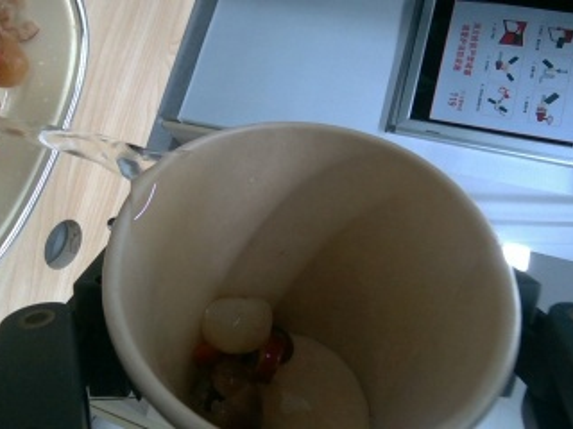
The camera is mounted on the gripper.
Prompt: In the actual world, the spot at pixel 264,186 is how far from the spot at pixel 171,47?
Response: About 0.428 m

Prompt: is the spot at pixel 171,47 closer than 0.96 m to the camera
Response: Yes

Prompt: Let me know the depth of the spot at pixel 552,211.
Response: About 1.557 m

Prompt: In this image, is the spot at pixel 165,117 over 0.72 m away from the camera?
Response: Yes

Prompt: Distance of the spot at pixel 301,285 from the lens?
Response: About 0.140 m

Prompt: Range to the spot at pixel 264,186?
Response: About 0.107 m

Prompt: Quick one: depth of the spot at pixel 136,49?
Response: About 0.398 m

